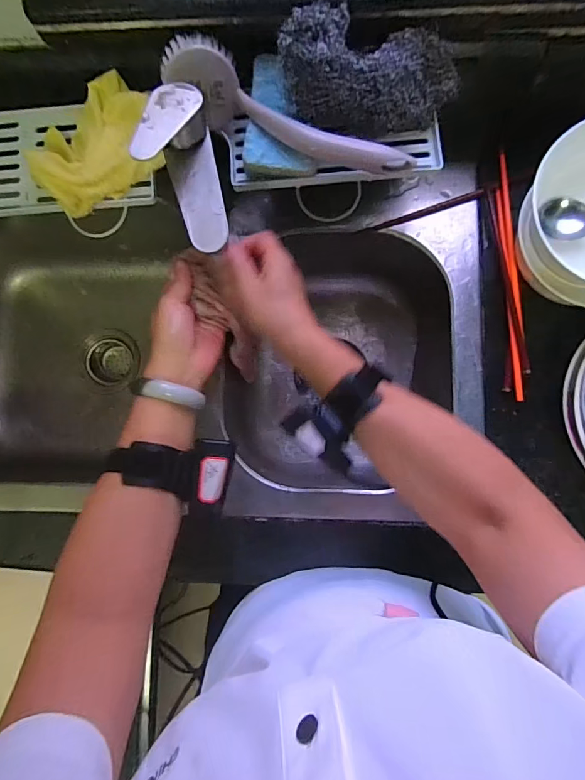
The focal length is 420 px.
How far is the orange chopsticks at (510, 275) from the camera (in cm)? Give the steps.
Opposite edges: (499, 151), (522, 402)
Real size across the view: about 27.9 cm
Apparent size = sqrt((522 - 499)^2 + (402 - 151)^2) = 252 px
Distance from the camera = focal length * real size / apparent size = 420 * 27.9 / 252 = 46.5 cm
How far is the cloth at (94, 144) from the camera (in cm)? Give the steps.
Opposite edges: (47, 194), (146, 95)
Real size across the view: about 13.8 cm
Apparent size = sqrt((146 - 47)^2 + (194 - 95)^2) = 140 px
Distance from the camera = focal length * real size / apparent size = 420 * 13.8 / 140 = 41.4 cm
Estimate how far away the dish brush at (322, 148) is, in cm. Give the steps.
Opposite edges: (173, 38), (396, 172)
Real size across the view: about 24.2 cm
Apparent size = sqrt((396 - 173)^2 + (172 - 38)^2) = 260 px
Distance from the camera = focal length * real size / apparent size = 420 * 24.2 / 260 = 39.1 cm
